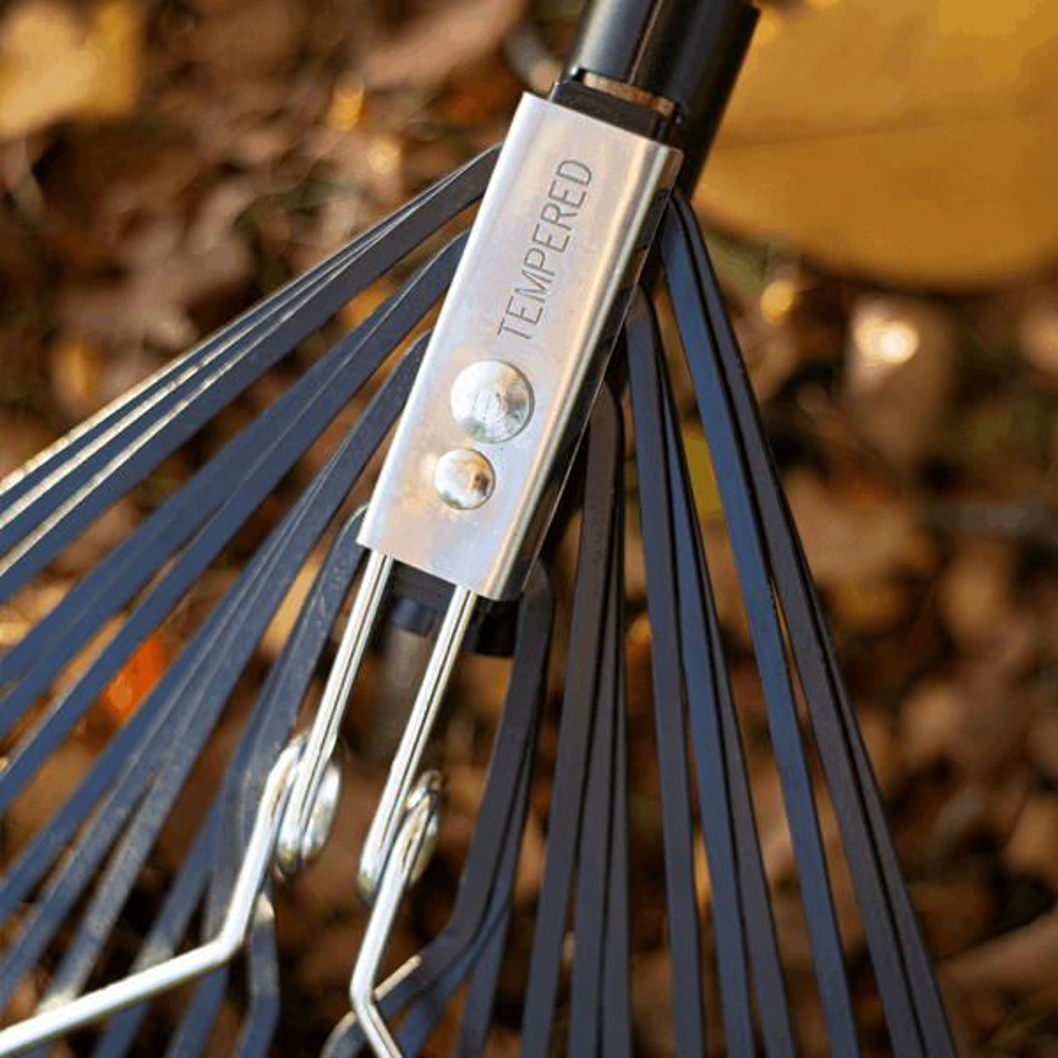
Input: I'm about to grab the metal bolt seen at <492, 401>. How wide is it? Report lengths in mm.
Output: Approximately 15 mm.
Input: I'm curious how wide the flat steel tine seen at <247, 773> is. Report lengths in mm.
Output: I'd say 7 mm.
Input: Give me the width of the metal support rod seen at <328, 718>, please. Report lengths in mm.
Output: Probably around 4 mm.
